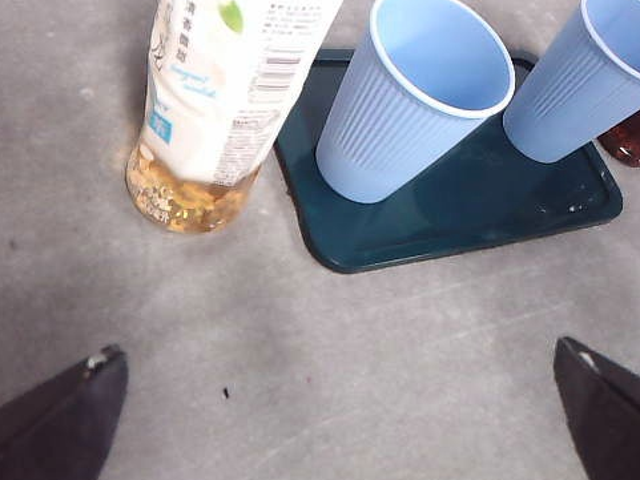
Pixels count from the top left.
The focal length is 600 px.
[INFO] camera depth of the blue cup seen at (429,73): 36.7 centimetres.
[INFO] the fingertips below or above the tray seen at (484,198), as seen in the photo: Below.
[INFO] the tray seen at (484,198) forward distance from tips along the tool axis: 30.7 centimetres.
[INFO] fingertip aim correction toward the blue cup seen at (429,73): Right 5.2 centimetres / up 2.2 centimetres.
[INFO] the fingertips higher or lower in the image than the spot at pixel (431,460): Higher.
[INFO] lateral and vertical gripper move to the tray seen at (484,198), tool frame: Right 10.2 centimetres / down 7.2 centimetres.
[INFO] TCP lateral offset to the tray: Right 10.2 centimetres.
